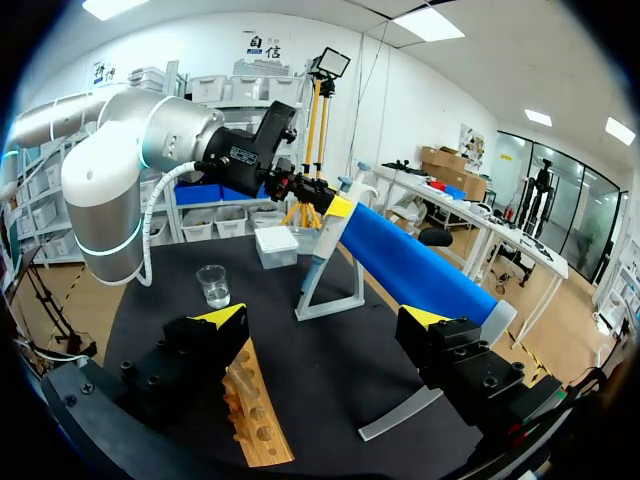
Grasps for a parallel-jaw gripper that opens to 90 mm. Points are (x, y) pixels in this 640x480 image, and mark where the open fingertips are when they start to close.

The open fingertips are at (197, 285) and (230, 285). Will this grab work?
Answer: Yes

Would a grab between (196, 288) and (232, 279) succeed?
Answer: Yes

